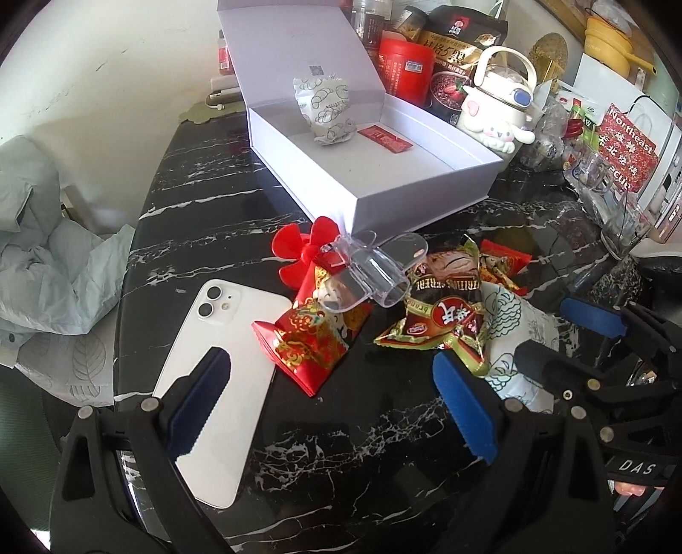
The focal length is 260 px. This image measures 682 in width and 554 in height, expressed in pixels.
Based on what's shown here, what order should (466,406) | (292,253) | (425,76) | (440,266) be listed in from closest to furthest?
(466,406) → (440,266) → (292,253) → (425,76)

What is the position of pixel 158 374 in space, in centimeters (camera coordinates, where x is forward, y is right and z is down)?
(13.8, -11.7, 6.8)

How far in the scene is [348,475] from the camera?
116mm

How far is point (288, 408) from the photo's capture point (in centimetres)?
13.8

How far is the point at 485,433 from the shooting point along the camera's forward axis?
6.0 centimetres

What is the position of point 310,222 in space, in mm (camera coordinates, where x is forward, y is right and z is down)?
(229, -20, -45)

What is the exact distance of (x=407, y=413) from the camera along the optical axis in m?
0.14

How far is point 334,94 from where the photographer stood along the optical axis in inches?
10.29

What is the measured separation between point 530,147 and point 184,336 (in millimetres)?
576

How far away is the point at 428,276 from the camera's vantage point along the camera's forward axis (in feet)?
0.46

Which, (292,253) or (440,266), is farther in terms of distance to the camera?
(292,253)

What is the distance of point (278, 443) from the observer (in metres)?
0.12

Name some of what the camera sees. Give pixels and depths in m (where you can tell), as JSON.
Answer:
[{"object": "clear scoop", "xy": [371, 273]}, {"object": "white phone", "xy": [243, 378], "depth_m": 0.139}, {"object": "red flower clip", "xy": [304, 247], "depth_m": 0.175}, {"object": "white bread packet", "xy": [326, 109], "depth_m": 0.264}, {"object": "open lilac box", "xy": [409, 188], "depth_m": 0.180}, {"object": "red ketchup sachet", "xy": [385, 139], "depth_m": 0.326}]

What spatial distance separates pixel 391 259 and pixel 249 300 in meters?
0.10

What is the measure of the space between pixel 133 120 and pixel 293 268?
0.62 m

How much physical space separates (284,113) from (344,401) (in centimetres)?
32.9

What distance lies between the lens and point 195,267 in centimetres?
19.2

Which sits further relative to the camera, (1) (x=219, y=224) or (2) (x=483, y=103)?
(2) (x=483, y=103)
